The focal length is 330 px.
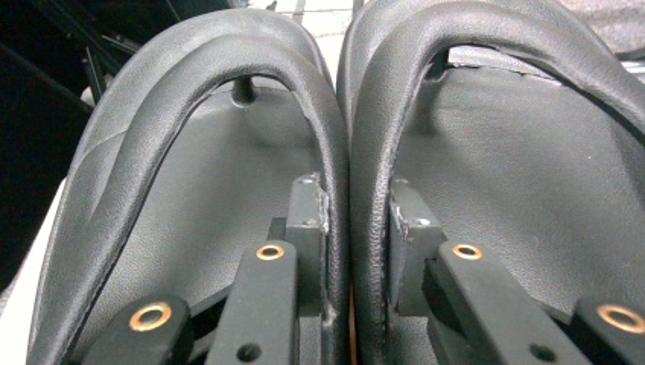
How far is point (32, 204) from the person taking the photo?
101.2 centimetres

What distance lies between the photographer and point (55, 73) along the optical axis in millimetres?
1090

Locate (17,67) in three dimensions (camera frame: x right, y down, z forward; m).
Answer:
(-0.864, -0.325, 0.934)

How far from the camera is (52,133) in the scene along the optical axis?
1.037 m

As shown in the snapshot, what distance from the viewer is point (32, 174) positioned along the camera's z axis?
39.31 inches

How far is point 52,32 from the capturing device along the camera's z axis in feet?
3.391

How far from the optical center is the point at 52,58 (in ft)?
3.488

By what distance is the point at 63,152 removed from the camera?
1073 mm

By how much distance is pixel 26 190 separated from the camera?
3.248 feet

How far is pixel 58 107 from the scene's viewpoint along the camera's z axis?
105.0cm
